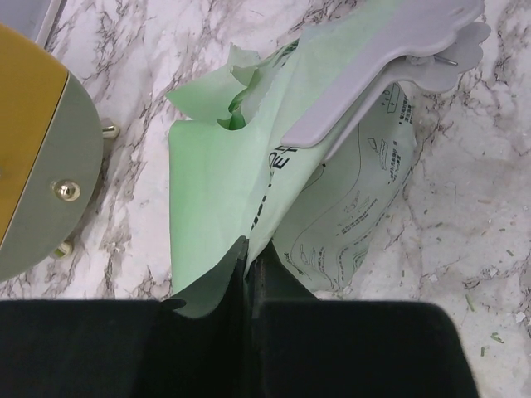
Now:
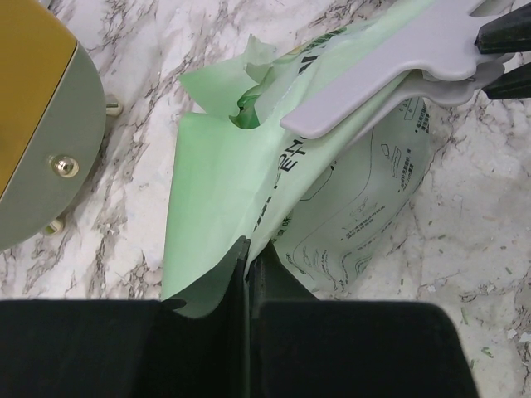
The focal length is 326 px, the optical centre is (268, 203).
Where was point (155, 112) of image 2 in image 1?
[150, 131]
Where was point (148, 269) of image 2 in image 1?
[154, 283]
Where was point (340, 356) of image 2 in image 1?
on the gripper
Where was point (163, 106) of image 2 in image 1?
[156, 124]
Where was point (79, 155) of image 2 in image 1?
[80, 179]
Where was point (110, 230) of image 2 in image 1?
[116, 249]
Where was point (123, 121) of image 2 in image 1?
[120, 143]
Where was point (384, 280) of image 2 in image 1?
[385, 274]
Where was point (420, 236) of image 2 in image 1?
[416, 226]
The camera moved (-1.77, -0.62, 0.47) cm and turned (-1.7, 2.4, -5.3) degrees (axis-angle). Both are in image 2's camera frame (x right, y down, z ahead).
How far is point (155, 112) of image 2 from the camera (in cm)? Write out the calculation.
In image 1: (150, 131)
Lens distortion: small
Corrected for the turn = (150, 131) rotated by (1.7, -2.4, 5.3) degrees = (141, 108)
Parallax in x = 141 − 155 = -14 px
Pixels from centre = 141 − 268 = -127 px
Depth = (focal length × move right − pixels from centre × move ahead) / parallax = (326 × (-1.77) − (-127) × 0.47) / (-14) = (-577.02 − (-59.69)) / (-14) = -517.33 / (-14) = 37.0 cm
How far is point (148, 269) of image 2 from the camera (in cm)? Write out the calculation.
In image 1: (154, 283)
Lens distortion: small
Corrected for the turn = (154, 283) rotated by (1.7, -2.4, 5.3) degrees = (133, 262)
Parallax in x = 133 − 148 = -15 px
Pixels from centre = 133 − 268 = -135 px
Depth = (focal length × move right − pixels from centre × move ahead) / parallax = (326 × (-1.77) − (-135) × 0.47) / (-15) = (-577.02 − (-63.45)) / (-15) = -513.57 / (-15) = 34.2 cm
